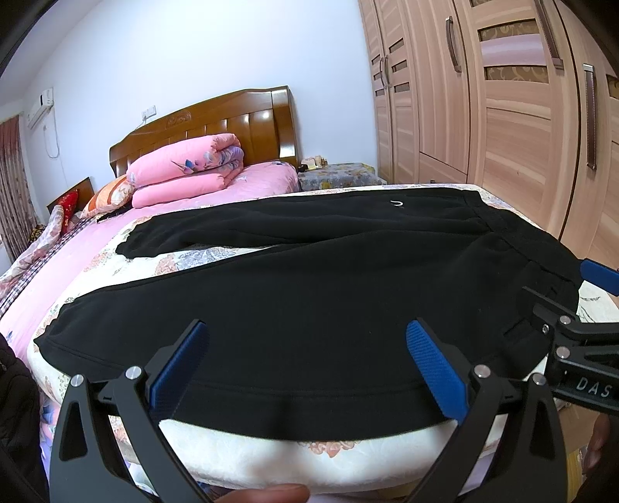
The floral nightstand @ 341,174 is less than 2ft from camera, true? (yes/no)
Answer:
no
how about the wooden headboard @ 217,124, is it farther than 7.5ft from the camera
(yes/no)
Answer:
no
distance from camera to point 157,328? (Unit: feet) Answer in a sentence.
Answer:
That's 0.8ft.
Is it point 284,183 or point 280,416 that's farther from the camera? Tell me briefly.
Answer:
Point 284,183.
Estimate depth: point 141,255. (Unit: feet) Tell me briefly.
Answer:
About 1.4ft.
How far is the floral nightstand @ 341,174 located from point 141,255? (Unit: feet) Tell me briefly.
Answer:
Close to 4.2ft.
